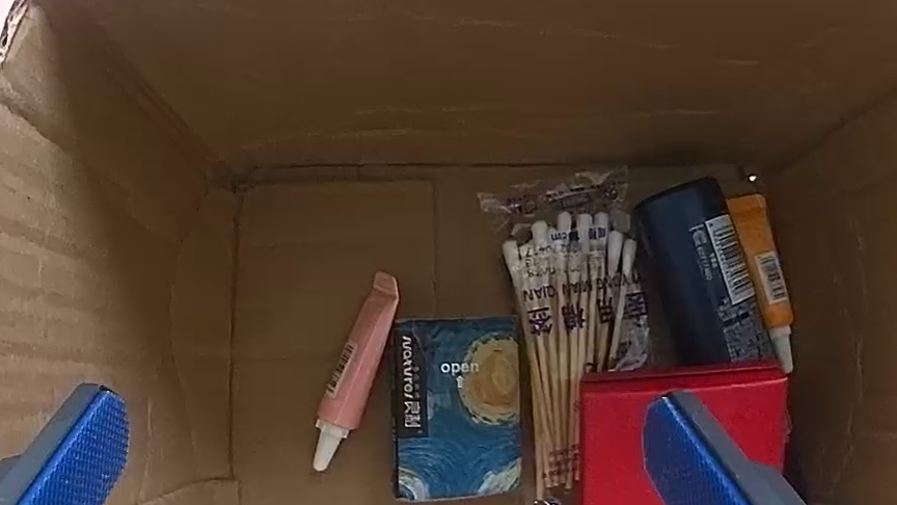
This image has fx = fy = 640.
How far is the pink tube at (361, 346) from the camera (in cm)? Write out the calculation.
Actual span ≈ 7.6 cm
Edge pixels: (321, 471), (386, 273)
Span in pixels = √((386 − 321)² + (471 − 273)²) = 208 px
Depth = focal length × actual span / span in pixels = 640 × 7.6 / 208 = 23.4 cm
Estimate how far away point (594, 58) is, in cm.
16.8
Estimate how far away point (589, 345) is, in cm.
22.3
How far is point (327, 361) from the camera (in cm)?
23.4
